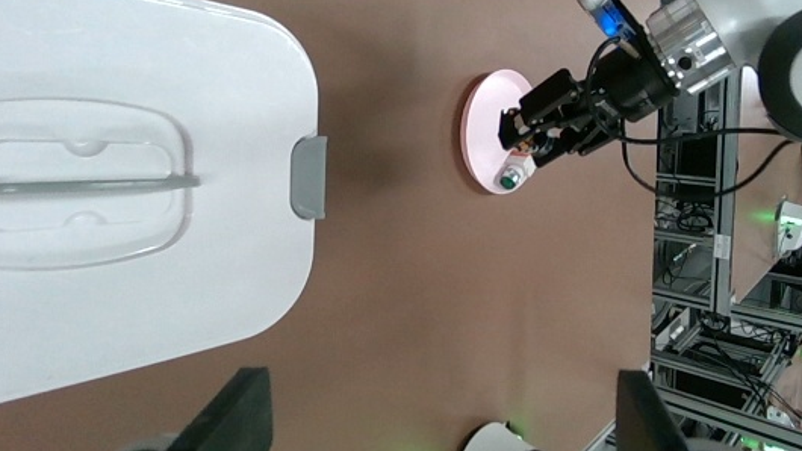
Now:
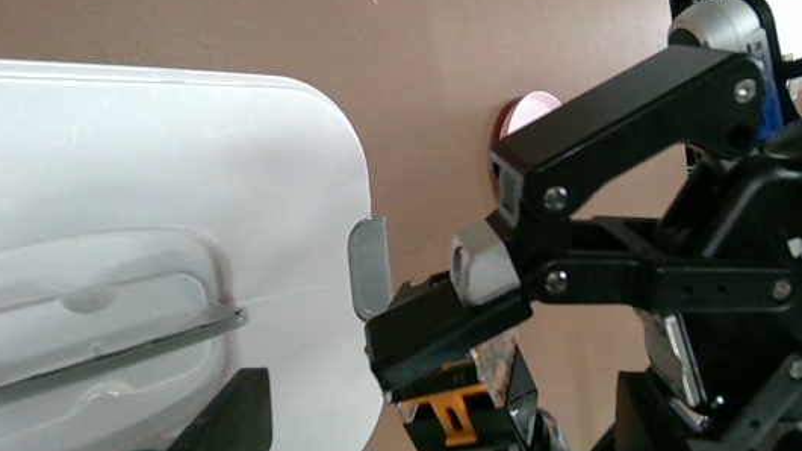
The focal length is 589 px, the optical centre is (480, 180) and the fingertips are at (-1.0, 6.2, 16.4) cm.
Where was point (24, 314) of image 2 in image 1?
[36, 146]
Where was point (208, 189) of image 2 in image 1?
[184, 87]
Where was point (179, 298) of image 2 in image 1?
[150, 163]
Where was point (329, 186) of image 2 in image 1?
[281, 104]
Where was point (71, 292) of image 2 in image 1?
[71, 139]
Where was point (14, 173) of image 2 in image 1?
[43, 46]
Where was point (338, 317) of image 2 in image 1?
[276, 206]
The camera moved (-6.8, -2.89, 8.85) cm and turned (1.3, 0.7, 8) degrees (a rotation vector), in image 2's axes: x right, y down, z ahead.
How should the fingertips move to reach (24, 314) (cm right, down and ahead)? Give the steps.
Same point in image 1: (36, 146)
Lens distortion: small
Corrected for the turn = (36, 146) rotated by (-1.3, -0.7, -8) degrees = (25, 222)
Shift in y = 222 - 314 = -92 px
Pixels from centre = 222 - 180 = 42 px
Depth = (focal length * move down - pixels from centre * move ahead) / shift = (589 * (-2.89) - 42 * 8.85) / (-92) = (-1702.21 - 371.7) / (-92) = -2073.91 / (-92) = 22.5 cm
Right of the camera: about -17.6 cm
Down from the camera: about 5.2 cm
Offset = (right, down, depth) - fingertips = (-17.6, 5.2, 22.5) - (-1.0, 6.2, 16.4) = (-16.6, -1.0, 6.1) cm
Would the fingertips close on that exact spot? no
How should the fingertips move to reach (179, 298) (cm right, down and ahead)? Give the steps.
Same point in image 1: (150, 163)
Lens distortion: small
Corrected for the turn = (150, 163) rotated by (-1.3, -0.7, -8) degrees = (142, 223)
Shift in y = 223 - 298 = -75 px
Pixels from centre = 223 - 180 = 43 px
Depth = (focal length * move down - pixels from centre * move ahead) / shift = (589 * (-2.89) - 43 * 8.85) / (-75) = (-1702.21 - 380.55) / (-75) = -2082.76 / (-75) = 27.8 cm
Right of the camera: about -14.4 cm
Down from the camera: about 5.6 cm
Offset = (right, down, depth) - fingertips = (-14.4, 5.6, 27.8) - (-1.0, 6.2, 16.4) = (-13.4, -0.6, 11.4) cm
Would the fingertips close on that exact spot? no
